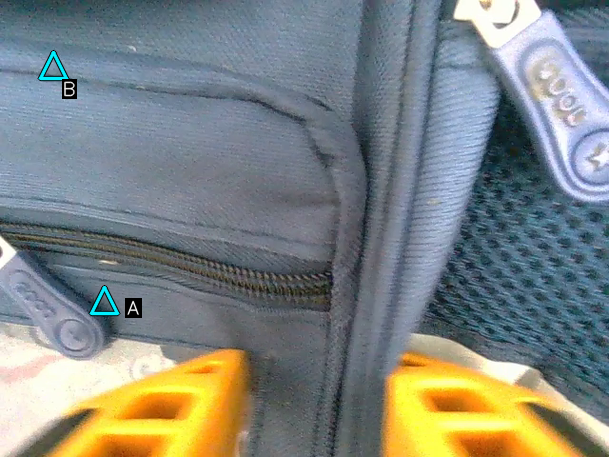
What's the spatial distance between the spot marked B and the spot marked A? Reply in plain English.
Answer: Somewhere around 5.5 centimetres.
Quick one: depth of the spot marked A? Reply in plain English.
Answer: Around 9.4 centimetres.
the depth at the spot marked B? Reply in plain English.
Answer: It's roughly 7.3 centimetres from the lens.
